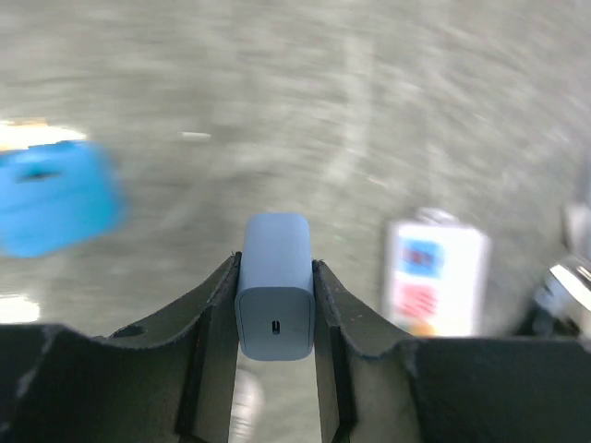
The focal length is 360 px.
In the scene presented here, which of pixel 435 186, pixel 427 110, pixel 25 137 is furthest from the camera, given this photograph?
pixel 435 186

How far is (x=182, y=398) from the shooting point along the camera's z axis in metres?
0.071

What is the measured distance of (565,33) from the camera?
0.474m

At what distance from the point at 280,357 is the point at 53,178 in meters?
0.158

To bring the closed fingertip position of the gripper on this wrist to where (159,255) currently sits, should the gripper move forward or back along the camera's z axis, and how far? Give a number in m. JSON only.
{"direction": "forward", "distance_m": 0.098}

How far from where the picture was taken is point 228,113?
257mm

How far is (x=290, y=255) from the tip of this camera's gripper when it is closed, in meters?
0.020

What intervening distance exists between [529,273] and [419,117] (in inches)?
12.70

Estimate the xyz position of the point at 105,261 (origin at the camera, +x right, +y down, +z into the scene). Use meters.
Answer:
(-0.121, 0.024, 0.230)

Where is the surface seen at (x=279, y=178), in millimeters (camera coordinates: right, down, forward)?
(-12, -36, 286)

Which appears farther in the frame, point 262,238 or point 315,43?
point 315,43

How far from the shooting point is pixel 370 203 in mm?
340

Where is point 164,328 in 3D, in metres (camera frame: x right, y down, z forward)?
(-0.028, 0.022, 0.077)

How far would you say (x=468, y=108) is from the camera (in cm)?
39.4

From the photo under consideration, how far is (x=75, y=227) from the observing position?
20.3 cm

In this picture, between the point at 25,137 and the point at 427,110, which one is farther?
the point at 427,110

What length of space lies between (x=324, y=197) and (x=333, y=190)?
0.037 ft

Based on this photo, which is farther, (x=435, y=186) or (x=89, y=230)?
(x=435, y=186)

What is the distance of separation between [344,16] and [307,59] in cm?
5.4

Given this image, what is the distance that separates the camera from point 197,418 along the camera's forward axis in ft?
0.263

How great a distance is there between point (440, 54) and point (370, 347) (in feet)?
1.236

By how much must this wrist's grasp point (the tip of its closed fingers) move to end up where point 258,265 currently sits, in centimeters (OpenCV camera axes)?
(-0.7, -0.3, -2.3)

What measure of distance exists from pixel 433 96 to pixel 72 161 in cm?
32.4

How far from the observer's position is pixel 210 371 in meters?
0.092

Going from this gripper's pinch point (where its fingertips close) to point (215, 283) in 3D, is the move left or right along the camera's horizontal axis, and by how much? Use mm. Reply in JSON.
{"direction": "left", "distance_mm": 19}

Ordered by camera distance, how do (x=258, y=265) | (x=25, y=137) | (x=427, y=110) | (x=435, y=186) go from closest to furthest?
1. (x=258, y=265)
2. (x=25, y=137)
3. (x=427, y=110)
4. (x=435, y=186)

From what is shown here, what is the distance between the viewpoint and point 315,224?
0.310 m
